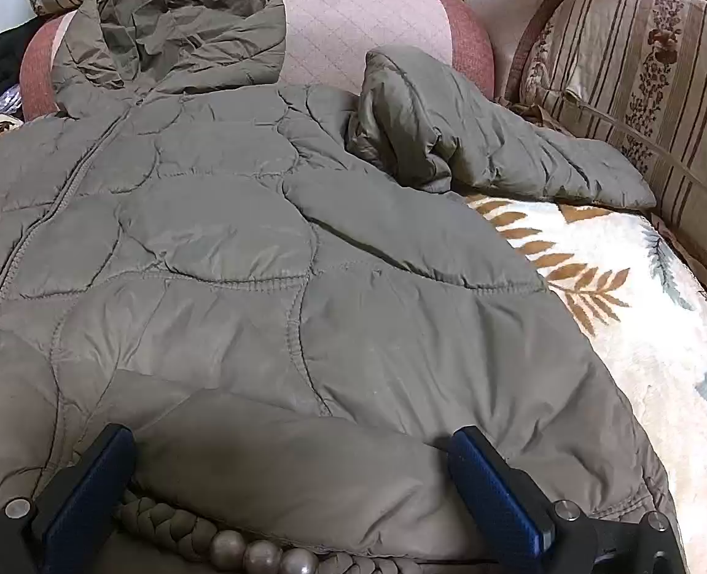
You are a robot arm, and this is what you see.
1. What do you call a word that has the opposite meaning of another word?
An antonym
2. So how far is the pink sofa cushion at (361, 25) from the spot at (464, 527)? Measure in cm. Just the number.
58.6
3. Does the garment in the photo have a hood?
Yes, it does.
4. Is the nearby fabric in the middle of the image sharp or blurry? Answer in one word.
Sharp
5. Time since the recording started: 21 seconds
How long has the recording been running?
21 seconds
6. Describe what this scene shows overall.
A quilted grey-brown hooded jacket is spread out on a pale surface with a leaf pattern, with pink and striped upholstery behind it. Two blue-padded gripper fingers reach in from the bottom edge, near a braided trim with round beads.
